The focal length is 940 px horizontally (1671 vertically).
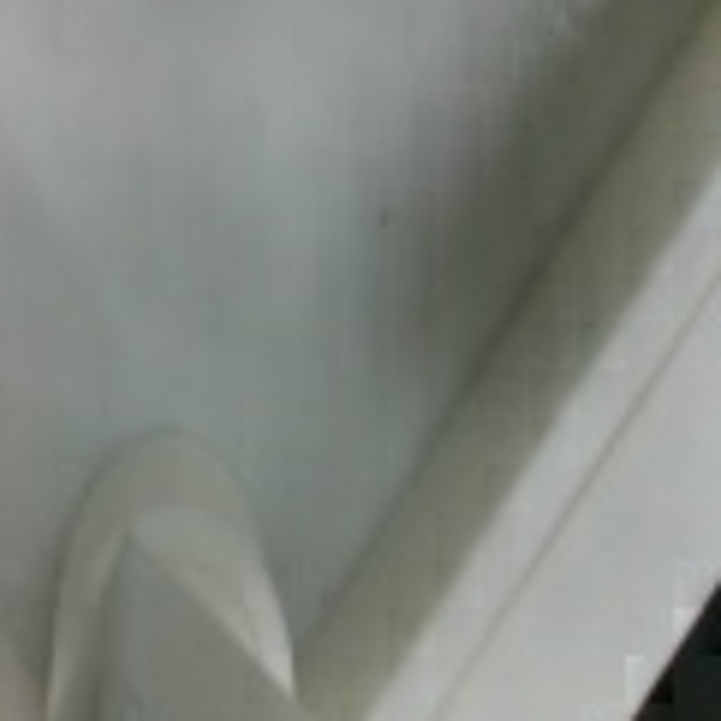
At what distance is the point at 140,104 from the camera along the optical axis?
0.139m

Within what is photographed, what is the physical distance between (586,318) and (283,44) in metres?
0.050

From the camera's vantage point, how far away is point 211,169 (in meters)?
0.143

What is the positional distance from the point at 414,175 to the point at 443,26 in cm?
1.4

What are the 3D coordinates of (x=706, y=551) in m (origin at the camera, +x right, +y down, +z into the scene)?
(0.049, 0.015, 0.140)

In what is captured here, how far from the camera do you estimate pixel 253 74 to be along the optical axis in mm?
143

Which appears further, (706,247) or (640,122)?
(640,122)

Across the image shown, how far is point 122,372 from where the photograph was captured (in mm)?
142

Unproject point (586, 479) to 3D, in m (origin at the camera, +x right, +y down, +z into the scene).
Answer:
(0.031, 0.009, 0.135)

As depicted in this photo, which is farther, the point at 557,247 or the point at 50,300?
the point at 557,247

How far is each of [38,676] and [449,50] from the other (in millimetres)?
85

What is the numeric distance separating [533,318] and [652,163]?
0.022 meters

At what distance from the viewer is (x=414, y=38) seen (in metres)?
0.149

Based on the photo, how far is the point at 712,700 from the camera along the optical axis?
176 mm

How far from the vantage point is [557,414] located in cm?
13.4

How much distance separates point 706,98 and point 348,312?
0.056 meters

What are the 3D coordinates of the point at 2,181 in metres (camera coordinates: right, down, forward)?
(-0.053, -0.015, 0.135)

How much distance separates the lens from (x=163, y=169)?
141mm

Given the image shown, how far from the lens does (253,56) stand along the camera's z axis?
0.468 ft

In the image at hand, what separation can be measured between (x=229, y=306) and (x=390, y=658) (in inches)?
1.56

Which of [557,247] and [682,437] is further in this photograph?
[557,247]
